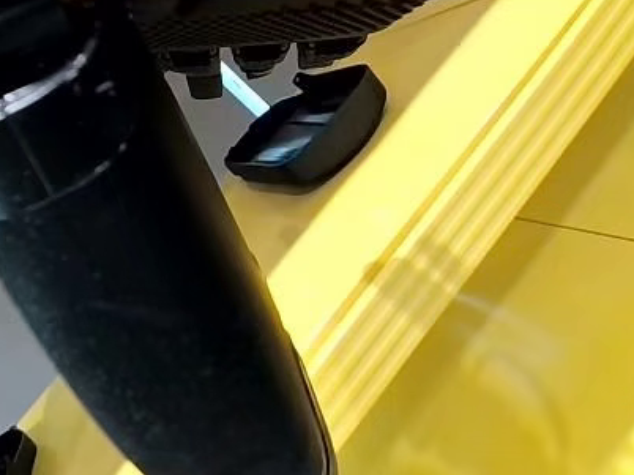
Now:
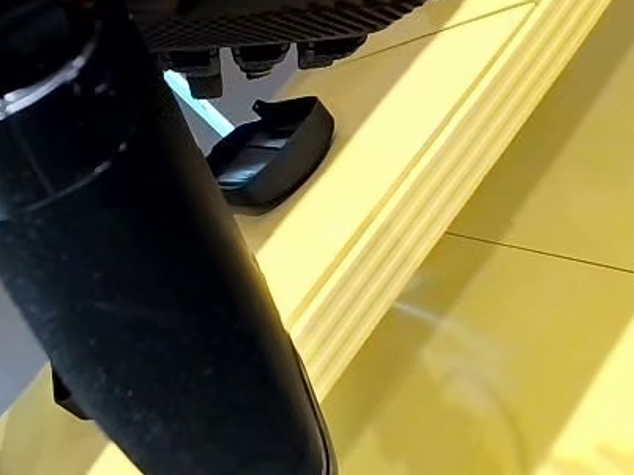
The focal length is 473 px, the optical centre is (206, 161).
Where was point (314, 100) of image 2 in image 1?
[364, 69]
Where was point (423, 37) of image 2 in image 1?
out of view
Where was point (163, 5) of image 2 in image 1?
on the gripper
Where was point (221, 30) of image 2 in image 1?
on the gripper
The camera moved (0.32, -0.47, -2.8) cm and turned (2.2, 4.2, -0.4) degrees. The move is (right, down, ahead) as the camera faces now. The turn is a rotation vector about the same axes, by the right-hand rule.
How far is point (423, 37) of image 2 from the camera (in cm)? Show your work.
In image 1: out of view, so can't triangulate
Depth by eye ≈ 48.9 cm
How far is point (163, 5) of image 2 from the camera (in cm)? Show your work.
In image 1: it moves with the camera, so can't triangulate
Depth by eye ≈ 6.4 cm
